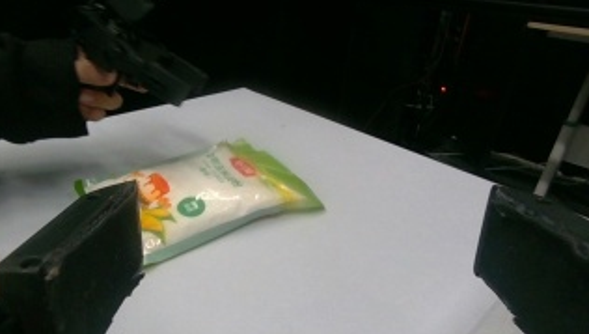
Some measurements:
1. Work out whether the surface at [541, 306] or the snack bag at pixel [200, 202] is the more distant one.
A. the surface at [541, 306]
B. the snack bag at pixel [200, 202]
B.
